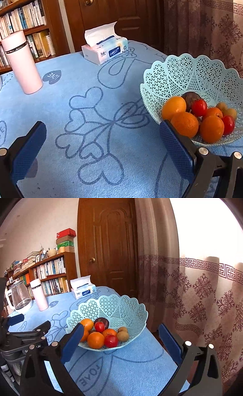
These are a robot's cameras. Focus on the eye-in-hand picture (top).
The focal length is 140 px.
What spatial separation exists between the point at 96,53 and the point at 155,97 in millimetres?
221

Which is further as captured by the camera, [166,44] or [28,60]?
[166,44]

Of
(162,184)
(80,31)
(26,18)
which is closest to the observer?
(162,184)

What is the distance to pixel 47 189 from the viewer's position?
0.15 metres

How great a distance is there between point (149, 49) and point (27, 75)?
1.291 feet

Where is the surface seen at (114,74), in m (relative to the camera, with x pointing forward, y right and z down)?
(0.348, -0.018, -0.061)

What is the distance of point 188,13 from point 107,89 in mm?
690

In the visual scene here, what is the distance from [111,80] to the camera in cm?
32.8

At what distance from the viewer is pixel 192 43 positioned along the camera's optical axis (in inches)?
28.00

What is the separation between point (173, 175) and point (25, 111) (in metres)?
0.31

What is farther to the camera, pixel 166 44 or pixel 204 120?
pixel 166 44

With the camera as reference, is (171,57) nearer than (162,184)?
No

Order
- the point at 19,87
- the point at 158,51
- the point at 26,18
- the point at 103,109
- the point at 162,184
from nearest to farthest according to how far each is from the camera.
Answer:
the point at 162,184, the point at 103,109, the point at 19,87, the point at 158,51, the point at 26,18

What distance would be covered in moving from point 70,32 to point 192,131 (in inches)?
46.59

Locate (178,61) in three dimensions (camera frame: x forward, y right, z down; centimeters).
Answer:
(28.4, 12.6, -7.7)

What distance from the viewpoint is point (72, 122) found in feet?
0.79

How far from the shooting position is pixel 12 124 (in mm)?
232

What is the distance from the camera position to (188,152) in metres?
0.07

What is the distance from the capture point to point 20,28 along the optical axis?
812 millimetres

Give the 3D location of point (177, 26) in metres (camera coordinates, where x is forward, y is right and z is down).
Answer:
(0.753, 0.365, -0.432)

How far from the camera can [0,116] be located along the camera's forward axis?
247mm

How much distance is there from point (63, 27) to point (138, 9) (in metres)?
0.63

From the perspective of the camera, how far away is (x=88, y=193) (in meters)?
0.15
